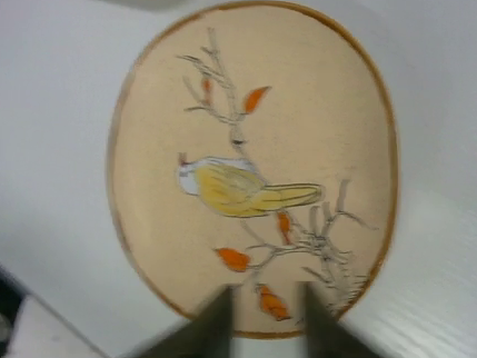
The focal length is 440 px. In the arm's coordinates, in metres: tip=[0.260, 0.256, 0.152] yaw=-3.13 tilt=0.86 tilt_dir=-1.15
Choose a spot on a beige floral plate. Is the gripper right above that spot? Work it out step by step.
Beige floral plate: pixel (252, 153)
Going straight down, the gripper lands at: (361, 247)
Offset right in the image ~ -0.065 m
Offset up in the image ~ 0.056 m
Image right, in the arm's axes = (cos(yaw), sin(yaw)) = (cos(-3.13), sin(-3.13)) = (-1.000, -0.012)
Image up, in the arm's axes = (-sin(yaw), cos(yaw)) = (0.012, -1.000)
Move = offset right * image right + offset up * image up = -0.065 * (-1.000, -0.012) + 0.056 * (0.012, -1.000) = (0.066, -0.055) m
Goal = tip + move = (0.260, 0.256) + (0.066, -0.055) = (0.326, 0.201) m
Distance to move = sqrt(0.066**2 + (-0.055)**2) = 0.086 m
Lined up (within 0.02 m)? 0.086 >= 0.02, so no
